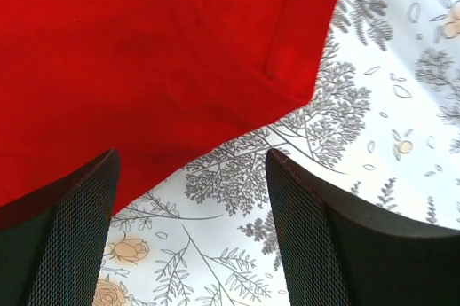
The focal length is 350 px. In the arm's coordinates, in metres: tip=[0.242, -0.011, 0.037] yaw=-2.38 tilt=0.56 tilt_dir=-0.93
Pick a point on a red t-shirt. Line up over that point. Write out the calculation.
Red t-shirt: at (150, 27)
Going straight down, the gripper lands at: (188, 135)
Error right in the picture ≈ -0.016 m
Error up in the picture ≈ 0.051 m
Picture right, in the arm's axes = (cos(yaw), sin(yaw)) = (cos(-2.38), sin(-2.38)) = (-0.724, -0.690)
Picture up, in the arm's axes = (-sin(yaw), cos(yaw)) = (0.690, -0.724)
Move = error right × picture right + error up × picture up = -0.016 × (-0.724, -0.690) + 0.051 × (0.690, -0.724) = (0.047, -0.026) m
Goal = tip + move = (0.242, -0.011) + (0.047, -0.026) = (0.289, -0.037) m
Length of the move = √(0.047² + (-0.026)²) = 0.054 m
Lined up already (within 0.02 m)? 0.054 ≥ 0.02, so no
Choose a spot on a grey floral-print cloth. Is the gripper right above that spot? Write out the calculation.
Grey floral-print cloth: at (386, 129)
Going straight down, the gripper lands at: (188, 135)
Error right in the picture ≈ 0.103 m
Error up in the picture ≈ -0.002 m
Picture right, in the arm's axes = (cos(yaw), sin(yaw)) = (cos(-2.38), sin(-2.38)) = (-0.724, -0.690)
Picture up, in the arm's axes = (-sin(yaw), cos(yaw)) = (0.690, -0.724)
Move = error right × picture right + error up × picture up = 0.103 × (-0.724, -0.690) + (-0.002) × (0.690, -0.724) = (-0.076, -0.070) m
Goal = tip + move = (0.242, -0.011) + (-0.076, -0.070) = (0.166, -0.081) m
Length of the move = √((-0.076)² + (-0.070)²) = 0.103 m
Lined up (within 0.02 m)? 0.103 ≥ 0.02, so no
